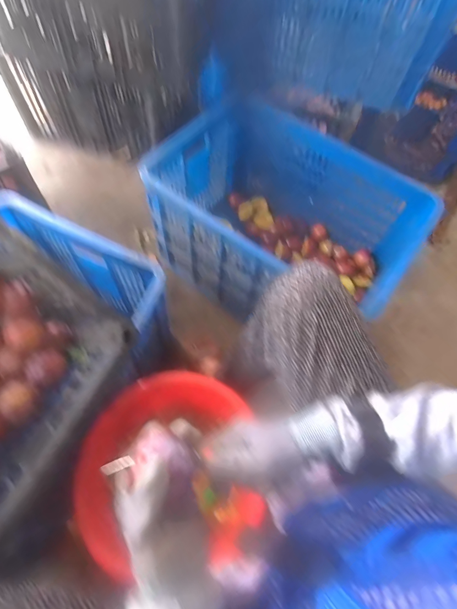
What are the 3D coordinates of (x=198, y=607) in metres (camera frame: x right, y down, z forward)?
(-0.024, 0.241, 0.272)

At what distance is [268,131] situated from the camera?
0.85 m

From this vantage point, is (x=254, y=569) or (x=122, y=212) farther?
(x=122, y=212)

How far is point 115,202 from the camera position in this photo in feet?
3.26

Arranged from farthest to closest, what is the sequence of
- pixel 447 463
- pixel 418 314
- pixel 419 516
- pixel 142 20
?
pixel 418 314, pixel 142 20, pixel 419 516, pixel 447 463

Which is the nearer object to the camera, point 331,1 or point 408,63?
point 331,1

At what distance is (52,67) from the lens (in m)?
0.91

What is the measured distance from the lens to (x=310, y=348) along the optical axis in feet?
1.34

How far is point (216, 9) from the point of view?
0.82m

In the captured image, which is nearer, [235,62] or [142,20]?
[142,20]

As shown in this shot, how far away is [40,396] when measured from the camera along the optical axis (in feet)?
1.71

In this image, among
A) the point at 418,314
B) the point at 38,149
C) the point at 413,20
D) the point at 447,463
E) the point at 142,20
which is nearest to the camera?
the point at 447,463

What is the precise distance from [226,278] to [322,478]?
0.48 m

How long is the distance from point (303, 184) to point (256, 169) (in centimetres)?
14.0

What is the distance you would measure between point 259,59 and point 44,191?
71.8cm

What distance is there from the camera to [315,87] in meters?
0.91

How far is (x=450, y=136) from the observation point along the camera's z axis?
1060 millimetres

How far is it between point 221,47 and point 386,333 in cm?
86.2

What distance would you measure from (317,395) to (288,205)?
26.97 inches

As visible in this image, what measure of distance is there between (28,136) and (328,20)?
941mm

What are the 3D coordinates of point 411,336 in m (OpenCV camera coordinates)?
(0.473, 0.082, 0.887)

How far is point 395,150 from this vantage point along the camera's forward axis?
1169 millimetres

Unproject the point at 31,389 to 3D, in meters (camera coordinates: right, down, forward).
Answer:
(-0.297, 0.128, 0.516)
